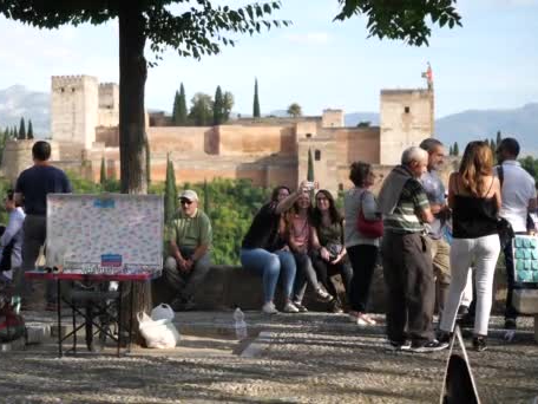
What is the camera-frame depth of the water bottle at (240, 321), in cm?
780.5
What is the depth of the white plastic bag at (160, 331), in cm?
718.4
